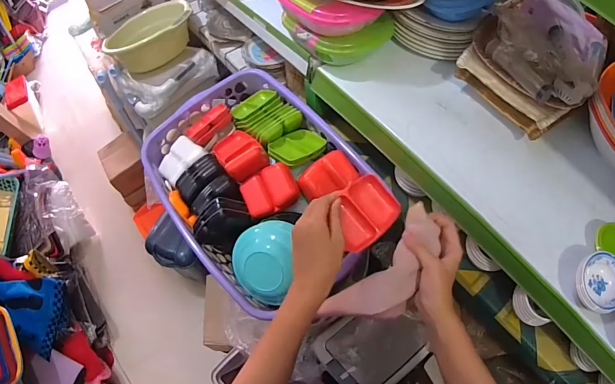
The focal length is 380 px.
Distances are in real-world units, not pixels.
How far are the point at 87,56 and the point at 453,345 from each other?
179.2cm

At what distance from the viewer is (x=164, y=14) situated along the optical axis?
2.952 feet

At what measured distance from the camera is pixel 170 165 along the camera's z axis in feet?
2.452

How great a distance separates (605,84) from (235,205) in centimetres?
71.7

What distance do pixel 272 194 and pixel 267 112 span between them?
6.85 inches

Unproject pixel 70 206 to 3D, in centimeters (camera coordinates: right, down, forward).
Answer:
(-108.6, 9.2, 150.9)

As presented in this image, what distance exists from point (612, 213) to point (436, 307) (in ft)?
1.229

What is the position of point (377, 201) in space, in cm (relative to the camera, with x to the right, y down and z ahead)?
(9.6, 1.3, 51.8)

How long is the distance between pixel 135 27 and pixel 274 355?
916 mm

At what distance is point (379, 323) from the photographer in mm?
761

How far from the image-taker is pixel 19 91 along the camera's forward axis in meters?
1.706

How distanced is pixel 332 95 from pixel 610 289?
56.6cm

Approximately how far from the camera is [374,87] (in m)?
0.643

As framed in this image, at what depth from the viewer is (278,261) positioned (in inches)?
23.85

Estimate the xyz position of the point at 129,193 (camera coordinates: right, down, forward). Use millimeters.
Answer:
(-781, 21, 1556)

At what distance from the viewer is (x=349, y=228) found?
0.510 meters

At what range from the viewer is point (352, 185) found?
1.678 ft

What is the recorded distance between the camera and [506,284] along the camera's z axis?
579mm

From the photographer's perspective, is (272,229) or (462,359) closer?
(462,359)

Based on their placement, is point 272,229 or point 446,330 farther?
point 272,229
